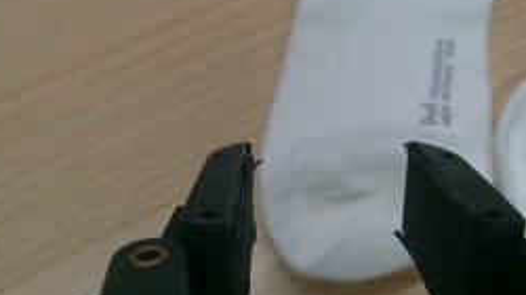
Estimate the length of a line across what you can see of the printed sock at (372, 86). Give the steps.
True span ≈ 8.1 cm
Opposite edges: (280, 78), (488, 97)
Span in pixels = √((488 − 280)² + (97 − 78)²) = 209 px
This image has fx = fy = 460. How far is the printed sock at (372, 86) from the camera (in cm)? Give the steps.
Depth = focal length × true span / span in pixels = 460 × 8.1 / 209 = 17.8 cm
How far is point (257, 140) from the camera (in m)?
0.17
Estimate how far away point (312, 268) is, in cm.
14.1
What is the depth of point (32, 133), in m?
0.18
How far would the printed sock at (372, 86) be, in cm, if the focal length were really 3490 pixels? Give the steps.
Depth = focal length × true span / span in pixels = 3490 × 8.1 / 209 = 135.3 cm
